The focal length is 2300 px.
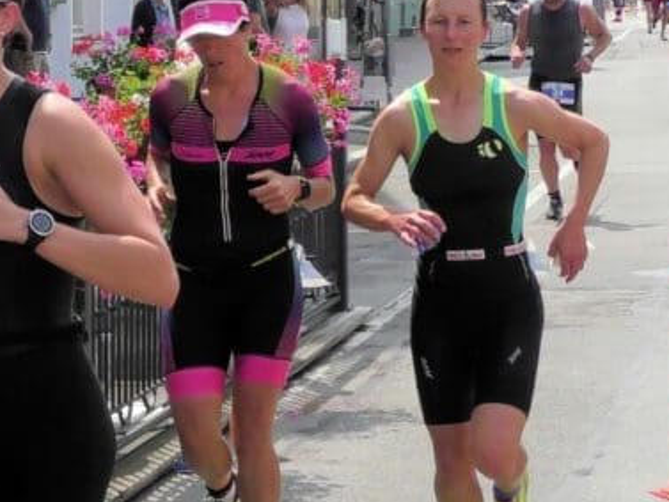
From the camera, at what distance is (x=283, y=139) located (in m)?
6.65

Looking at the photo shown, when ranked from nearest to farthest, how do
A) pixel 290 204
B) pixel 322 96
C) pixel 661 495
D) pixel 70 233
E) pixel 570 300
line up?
pixel 70 233 → pixel 290 204 → pixel 661 495 → pixel 322 96 → pixel 570 300

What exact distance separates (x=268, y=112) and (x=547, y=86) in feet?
34.8

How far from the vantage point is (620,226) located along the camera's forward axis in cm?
1675

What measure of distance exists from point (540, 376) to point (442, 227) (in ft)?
15.0

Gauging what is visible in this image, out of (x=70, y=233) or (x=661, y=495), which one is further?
(x=661, y=495)

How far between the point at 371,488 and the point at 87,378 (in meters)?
4.04

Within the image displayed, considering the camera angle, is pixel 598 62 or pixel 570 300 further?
pixel 598 62

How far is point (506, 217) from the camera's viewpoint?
6.43 metres

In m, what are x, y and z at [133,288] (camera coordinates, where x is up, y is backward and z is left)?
(-0.07, -4.24, 0.37)

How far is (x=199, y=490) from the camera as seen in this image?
840 cm

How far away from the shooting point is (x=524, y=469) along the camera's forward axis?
647 cm

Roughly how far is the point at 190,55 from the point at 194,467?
121 inches

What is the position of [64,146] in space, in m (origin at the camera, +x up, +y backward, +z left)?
(0.20, -4.27, 0.50)

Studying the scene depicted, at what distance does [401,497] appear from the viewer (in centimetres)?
826

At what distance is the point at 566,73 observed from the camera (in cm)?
1717

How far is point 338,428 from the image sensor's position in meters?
9.60

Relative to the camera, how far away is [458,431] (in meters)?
6.45

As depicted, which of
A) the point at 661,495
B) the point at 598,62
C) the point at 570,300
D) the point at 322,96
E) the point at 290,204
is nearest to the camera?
the point at 290,204

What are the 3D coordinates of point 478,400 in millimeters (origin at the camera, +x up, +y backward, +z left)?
(-412, -6383, -397)

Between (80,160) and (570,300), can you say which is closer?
(80,160)

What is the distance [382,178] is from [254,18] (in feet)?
2.16

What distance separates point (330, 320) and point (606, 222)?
503 cm
